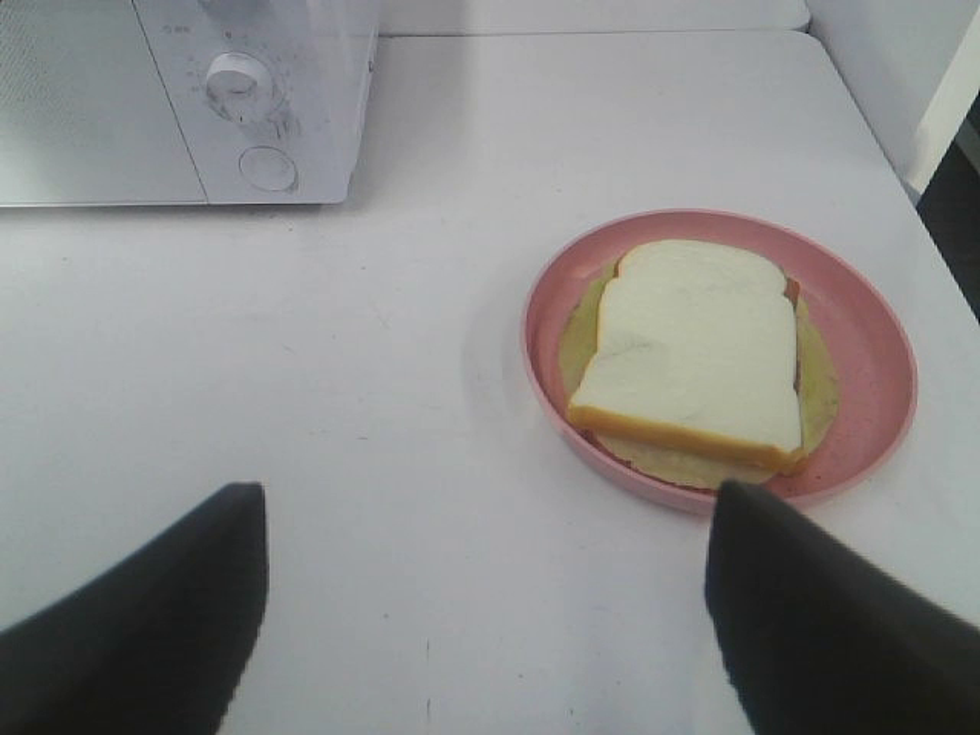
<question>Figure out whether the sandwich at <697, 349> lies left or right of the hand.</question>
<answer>Right!</answer>
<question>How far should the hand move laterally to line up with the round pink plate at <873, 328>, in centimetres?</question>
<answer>I'd say 22.5 cm to the right.</answer>
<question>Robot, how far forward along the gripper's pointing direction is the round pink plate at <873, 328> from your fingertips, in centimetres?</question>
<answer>30.6 cm in the pointing direction.</answer>
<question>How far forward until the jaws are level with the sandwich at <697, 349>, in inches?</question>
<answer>I'd say 10.3 in.</answer>
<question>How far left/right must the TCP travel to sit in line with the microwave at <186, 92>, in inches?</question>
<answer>Roughly 6.7 in to the left.</answer>
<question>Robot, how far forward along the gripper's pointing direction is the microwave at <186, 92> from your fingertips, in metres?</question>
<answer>0.377 m or so.</answer>
